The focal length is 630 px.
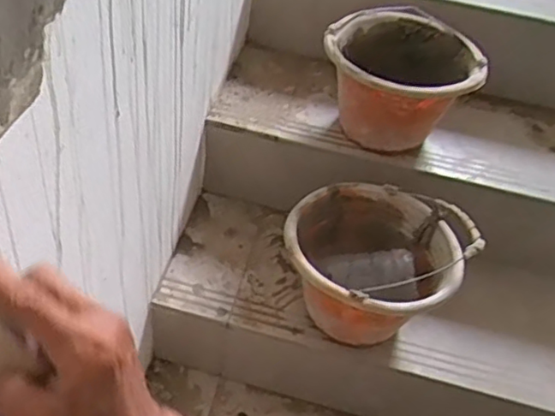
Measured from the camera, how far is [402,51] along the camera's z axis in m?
1.121

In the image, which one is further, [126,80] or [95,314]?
[126,80]

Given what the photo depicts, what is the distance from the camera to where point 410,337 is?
1.008 metres

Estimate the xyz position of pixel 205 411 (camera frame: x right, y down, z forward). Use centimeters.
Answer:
(-12.0, 34.2, 105.1)

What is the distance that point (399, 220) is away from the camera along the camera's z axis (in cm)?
100.3

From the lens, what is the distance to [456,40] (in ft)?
3.353

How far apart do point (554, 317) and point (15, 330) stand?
3.363ft

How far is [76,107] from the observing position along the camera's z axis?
1.816ft

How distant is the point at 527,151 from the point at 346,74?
36.6cm

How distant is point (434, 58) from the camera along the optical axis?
3.541 feet

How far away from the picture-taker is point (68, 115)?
0.541 meters

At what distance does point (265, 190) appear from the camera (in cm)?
113.6

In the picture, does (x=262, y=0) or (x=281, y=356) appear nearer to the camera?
(x=281, y=356)

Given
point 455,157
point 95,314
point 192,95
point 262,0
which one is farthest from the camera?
point 262,0

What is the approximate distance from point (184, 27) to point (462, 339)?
2.070 ft

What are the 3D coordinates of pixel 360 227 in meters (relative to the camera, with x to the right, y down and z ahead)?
(0.135, 0.032, 1.040)

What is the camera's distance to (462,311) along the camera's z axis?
1.211 m

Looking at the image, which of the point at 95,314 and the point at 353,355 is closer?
the point at 95,314

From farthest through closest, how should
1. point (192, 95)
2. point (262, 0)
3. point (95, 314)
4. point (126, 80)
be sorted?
1. point (262, 0)
2. point (192, 95)
3. point (126, 80)
4. point (95, 314)

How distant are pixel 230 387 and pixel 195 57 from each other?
22.45 inches

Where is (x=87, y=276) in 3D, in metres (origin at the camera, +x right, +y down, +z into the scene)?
(-0.209, 0.075, 0.681)

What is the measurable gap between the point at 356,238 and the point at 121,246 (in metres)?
0.423

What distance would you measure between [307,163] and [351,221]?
0.131 m
